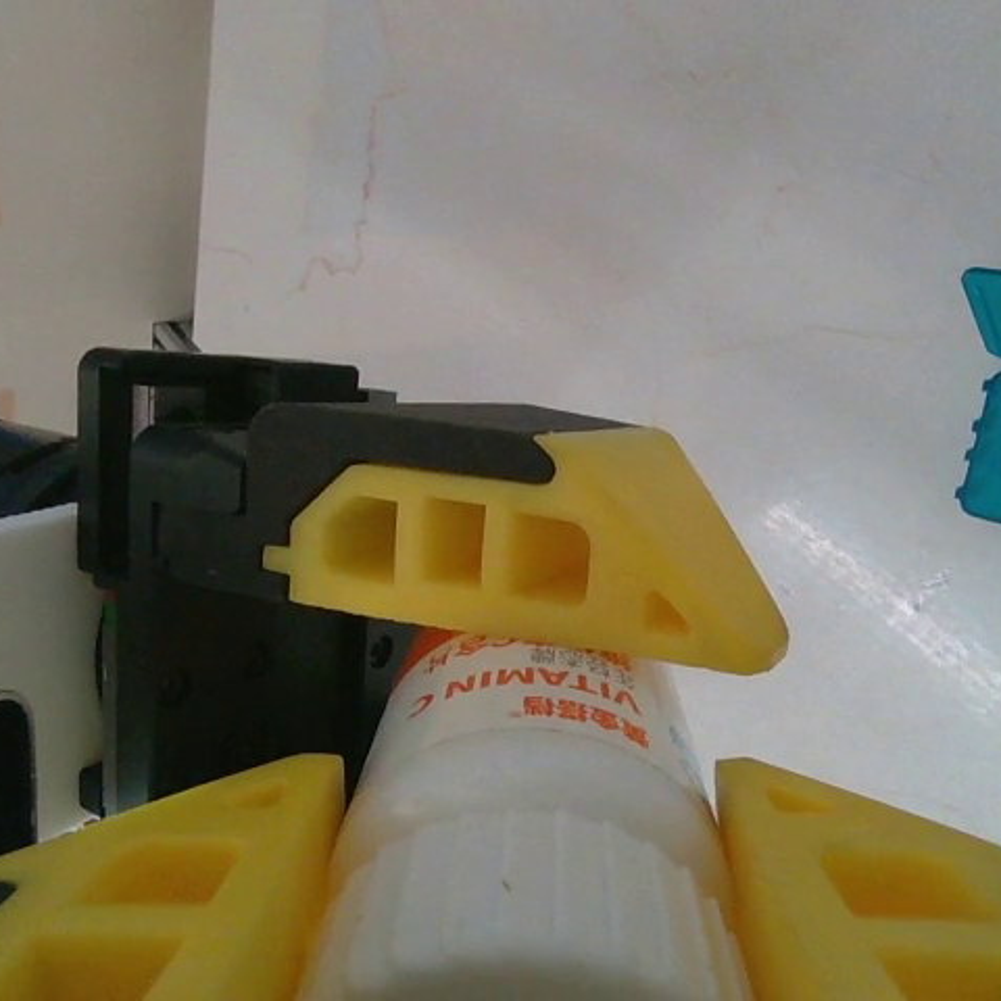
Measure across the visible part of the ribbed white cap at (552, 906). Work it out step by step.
True size ≈ 3.3 cm
Opposite edges: (332, 906), (718, 906)
Size in pixels = 718 − 332 = 386 px
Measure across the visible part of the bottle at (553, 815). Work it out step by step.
True size ≈ 3.5 cm
Opposite edges: (349, 815), (712, 815)
Size in pixels = 712 − 349 = 363 px
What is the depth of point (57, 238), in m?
0.596
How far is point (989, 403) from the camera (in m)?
0.202
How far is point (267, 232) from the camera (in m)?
0.508
